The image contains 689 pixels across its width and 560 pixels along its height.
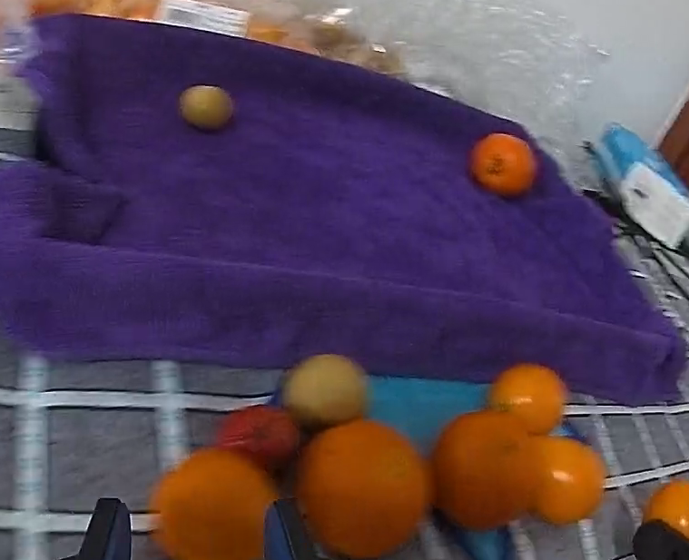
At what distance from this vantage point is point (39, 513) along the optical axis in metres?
0.119

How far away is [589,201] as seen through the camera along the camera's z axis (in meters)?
0.353

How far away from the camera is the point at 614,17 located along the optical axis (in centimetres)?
53.5

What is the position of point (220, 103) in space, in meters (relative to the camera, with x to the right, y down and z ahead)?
(-0.058, -0.091, 0.268)

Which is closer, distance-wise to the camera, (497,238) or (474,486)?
(474,486)

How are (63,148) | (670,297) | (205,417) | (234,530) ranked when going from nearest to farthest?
(234,530)
(205,417)
(63,148)
(670,297)

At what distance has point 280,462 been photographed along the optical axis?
15.2 centimetres

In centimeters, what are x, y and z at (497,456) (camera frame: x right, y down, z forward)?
(5.2, 5.4, 17.0)

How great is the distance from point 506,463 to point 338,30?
348 millimetres

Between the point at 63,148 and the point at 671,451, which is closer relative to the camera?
the point at 63,148

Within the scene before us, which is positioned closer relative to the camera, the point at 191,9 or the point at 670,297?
the point at 191,9

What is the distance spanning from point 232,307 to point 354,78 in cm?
23.2

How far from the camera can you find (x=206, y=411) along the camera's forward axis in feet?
0.542

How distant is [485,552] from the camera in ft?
0.570

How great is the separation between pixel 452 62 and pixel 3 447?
422 mm

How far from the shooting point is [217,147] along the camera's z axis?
0.266 m

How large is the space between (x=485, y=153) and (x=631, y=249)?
192 millimetres

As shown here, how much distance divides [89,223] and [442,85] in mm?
309

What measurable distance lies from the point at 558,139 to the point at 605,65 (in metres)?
0.168

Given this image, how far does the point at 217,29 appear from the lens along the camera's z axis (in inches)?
13.41

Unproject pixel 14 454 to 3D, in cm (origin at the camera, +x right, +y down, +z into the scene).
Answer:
(-8.8, 4.6, 12.6)

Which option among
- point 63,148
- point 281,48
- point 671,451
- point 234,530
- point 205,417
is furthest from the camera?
point 281,48

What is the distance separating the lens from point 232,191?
24.4 centimetres
